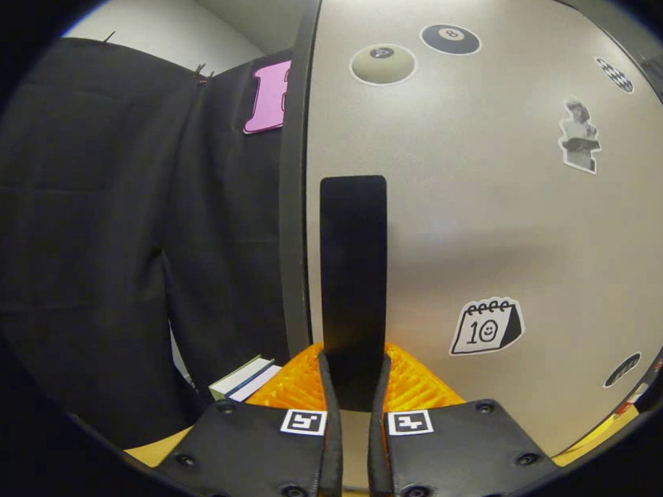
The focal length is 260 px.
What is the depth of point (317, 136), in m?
0.15
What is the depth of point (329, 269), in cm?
11.2
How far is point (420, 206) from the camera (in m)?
0.14
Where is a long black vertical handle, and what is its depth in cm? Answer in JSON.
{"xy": [351, 205], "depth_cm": 11.0}
